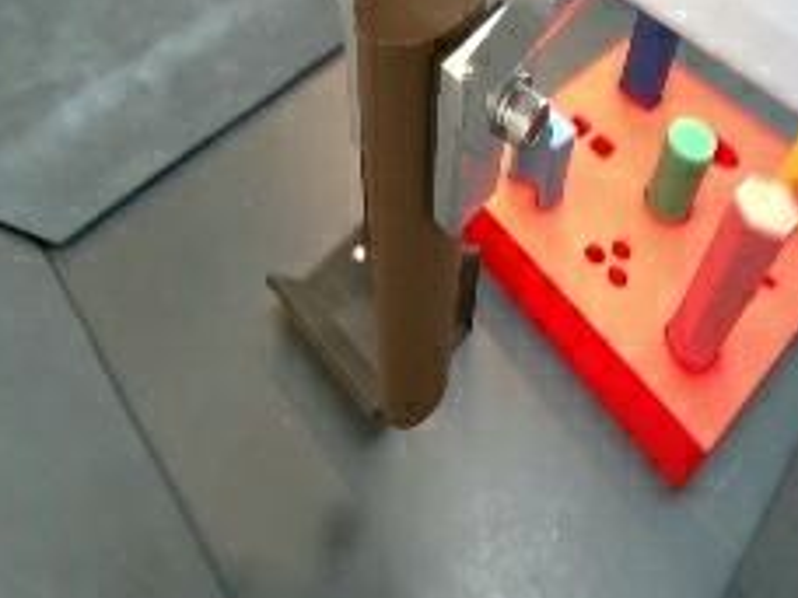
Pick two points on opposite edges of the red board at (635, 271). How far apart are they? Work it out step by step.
Real size ≈ 23.3 cm
Opposite edges: (568, 354), (755, 123)
Size in the image = sqrt((755 - 568)^2 + (354 - 123)^2) = 297 px
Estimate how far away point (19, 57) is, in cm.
46.8
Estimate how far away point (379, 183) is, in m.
0.141
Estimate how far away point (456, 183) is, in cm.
12.6
